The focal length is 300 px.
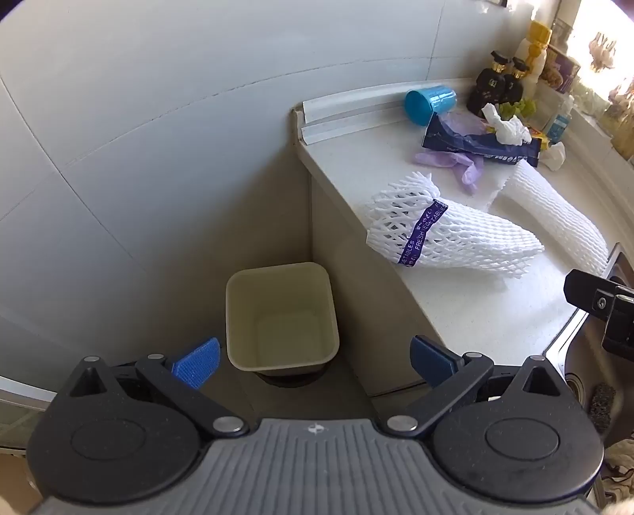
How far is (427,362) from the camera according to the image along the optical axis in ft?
0.372

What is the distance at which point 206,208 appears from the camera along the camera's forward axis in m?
0.427

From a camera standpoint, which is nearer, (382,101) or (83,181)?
(83,181)

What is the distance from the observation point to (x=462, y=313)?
0.277 meters

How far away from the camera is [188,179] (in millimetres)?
365

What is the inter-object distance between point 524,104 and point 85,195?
75.1cm

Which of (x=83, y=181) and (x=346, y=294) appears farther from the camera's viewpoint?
(x=346, y=294)

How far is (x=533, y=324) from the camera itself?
26.9 centimetres

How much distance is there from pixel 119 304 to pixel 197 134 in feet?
1.262

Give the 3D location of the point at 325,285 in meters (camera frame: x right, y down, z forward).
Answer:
(0.017, 0.036, 0.599)

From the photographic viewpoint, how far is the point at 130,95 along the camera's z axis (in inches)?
8.91

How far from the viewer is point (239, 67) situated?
0.270 m

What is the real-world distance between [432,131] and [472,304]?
238 mm

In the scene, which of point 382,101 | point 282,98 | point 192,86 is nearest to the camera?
point 192,86

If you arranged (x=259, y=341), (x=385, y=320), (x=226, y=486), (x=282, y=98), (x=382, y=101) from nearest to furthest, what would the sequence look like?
(x=226, y=486) < (x=282, y=98) < (x=382, y=101) < (x=385, y=320) < (x=259, y=341)

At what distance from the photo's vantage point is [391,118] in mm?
420

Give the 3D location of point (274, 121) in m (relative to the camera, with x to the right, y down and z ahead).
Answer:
(-0.058, -0.198, 0.359)

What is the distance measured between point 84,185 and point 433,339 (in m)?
0.448

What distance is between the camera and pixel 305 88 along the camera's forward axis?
0.335 meters

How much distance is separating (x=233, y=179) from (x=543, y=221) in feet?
1.494

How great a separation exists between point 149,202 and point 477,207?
1.470ft

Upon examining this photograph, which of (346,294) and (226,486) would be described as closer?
(226,486)

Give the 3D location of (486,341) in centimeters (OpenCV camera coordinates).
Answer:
(17.7, 7.7, 26.3)
